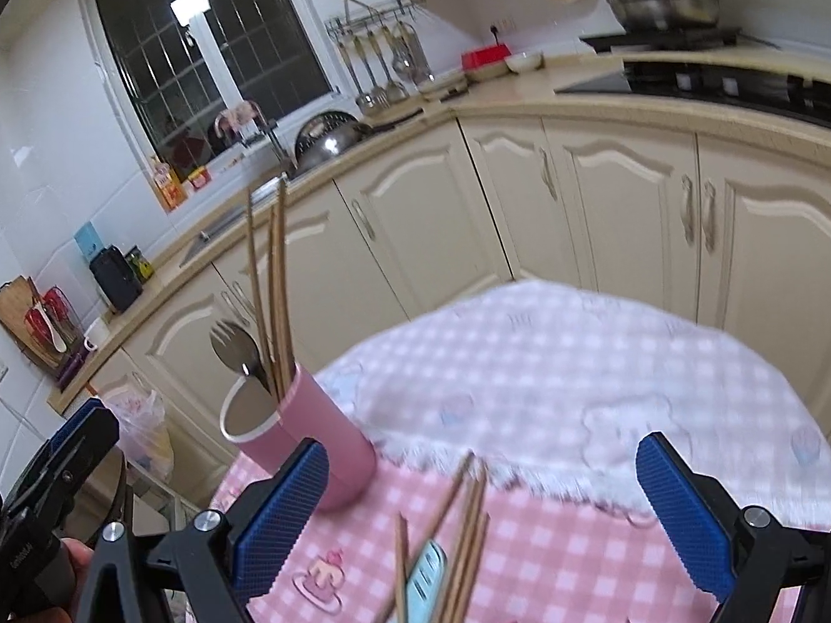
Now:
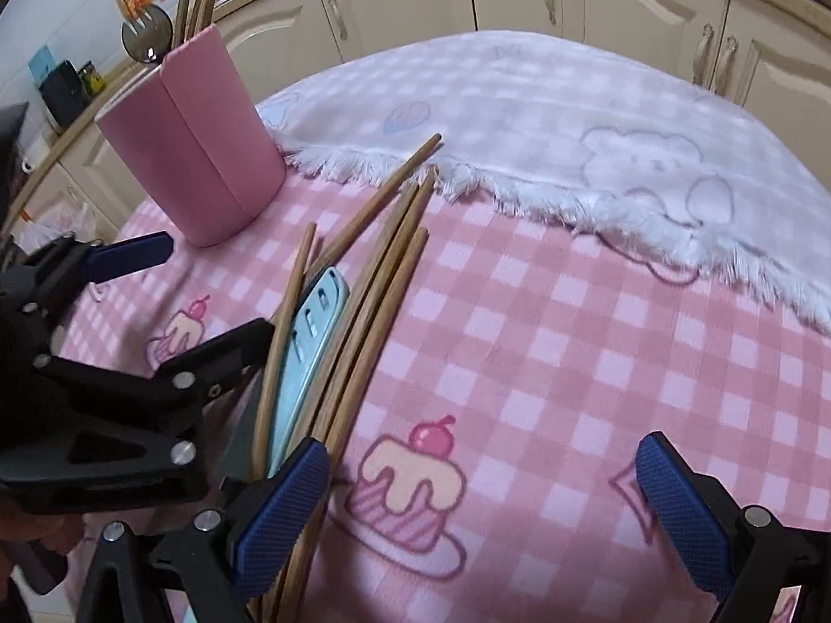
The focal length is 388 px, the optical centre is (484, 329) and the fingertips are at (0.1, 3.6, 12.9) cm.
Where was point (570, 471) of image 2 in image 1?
out of view
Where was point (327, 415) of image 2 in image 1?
out of view
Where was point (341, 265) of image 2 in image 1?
[436, 538]
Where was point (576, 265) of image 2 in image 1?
[581, 526]
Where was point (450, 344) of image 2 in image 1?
[511, 584]
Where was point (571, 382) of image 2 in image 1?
[580, 598]
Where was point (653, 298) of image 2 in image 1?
[629, 539]
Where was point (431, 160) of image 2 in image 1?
[481, 455]
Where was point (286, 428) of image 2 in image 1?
out of view
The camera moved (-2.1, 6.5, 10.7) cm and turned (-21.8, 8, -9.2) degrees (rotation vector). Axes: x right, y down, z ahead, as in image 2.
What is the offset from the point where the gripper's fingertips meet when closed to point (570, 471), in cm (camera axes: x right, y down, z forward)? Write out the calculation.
Same point in image 1: out of view, so can't triangulate
Estimated depth: about 11.2 cm
Right of the camera: about 2.7 cm
Down from the camera: about 4.4 cm
From the fingertips = (right, down, depth) - fingertips = (2.7, 4.4, 11.2) - (0.1, 3.6, 12.9) = (2.6, 0.8, -1.7) cm
Would closing now pinch that exact spot? maybe
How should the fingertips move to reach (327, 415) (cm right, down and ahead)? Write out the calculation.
Same point in image 1: out of view, so can't triangulate
Estimated depth: about 12.3 cm
Right of the camera: about -5.4 cm
Down from the camera: about 3.0 cm
From the fingertips = (right, down, depth) - fingertips = (-5.4, 3.0, 12.3) - (0.1, 3.6, 12.9) = (-5.5, -0.6, -0.6) cm
Would closing now pinch that exact spot? no
